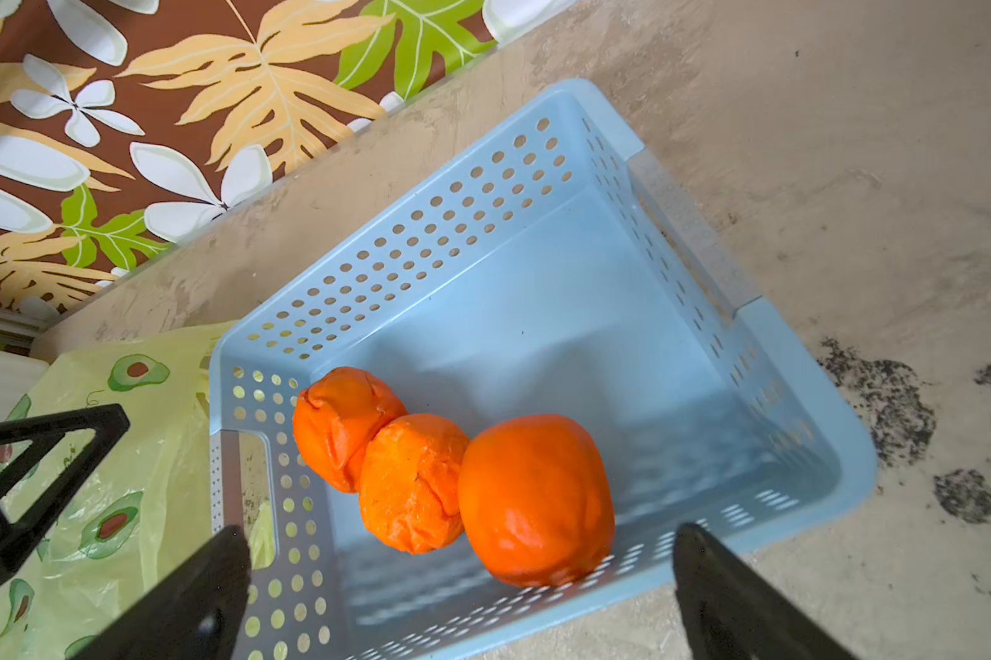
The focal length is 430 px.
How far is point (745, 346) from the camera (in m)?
0.167
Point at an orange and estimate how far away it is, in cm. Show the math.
Pixel: (538, 518)
Edge pixels: (463, 523), (608, 481)
Span in pixels = √((608 - 463)² + (523 - 481)²) = 151 px
Real span ≈ 6.8 cm
Distance from the camera = focal length × real span / span in pixels = 430 × 6.8 / 151 = 19.4 cm
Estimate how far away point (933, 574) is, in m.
0.170
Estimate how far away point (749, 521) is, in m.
0.148
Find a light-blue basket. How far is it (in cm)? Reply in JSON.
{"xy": [542, 286], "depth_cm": 28.7}
